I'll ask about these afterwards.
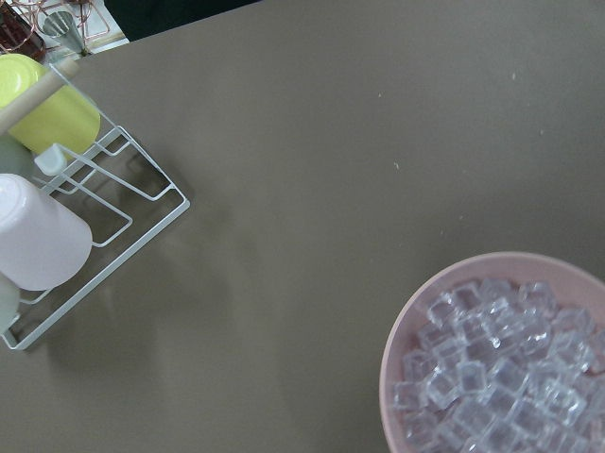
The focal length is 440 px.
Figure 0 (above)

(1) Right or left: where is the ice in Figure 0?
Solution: right
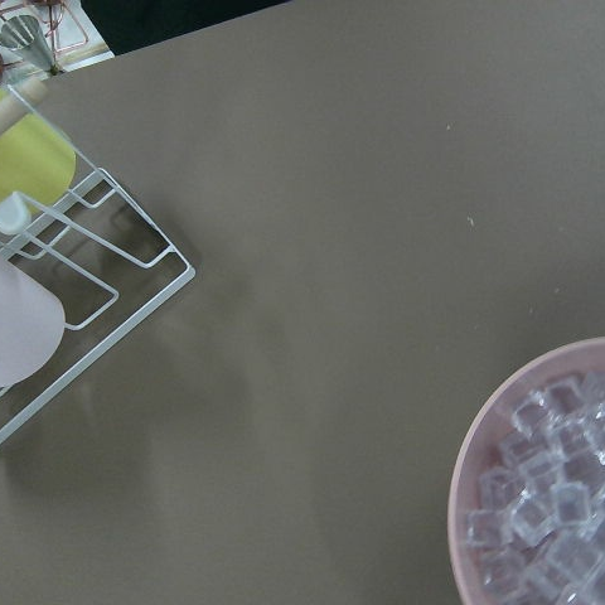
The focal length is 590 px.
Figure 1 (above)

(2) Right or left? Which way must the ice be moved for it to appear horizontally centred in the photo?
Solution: left
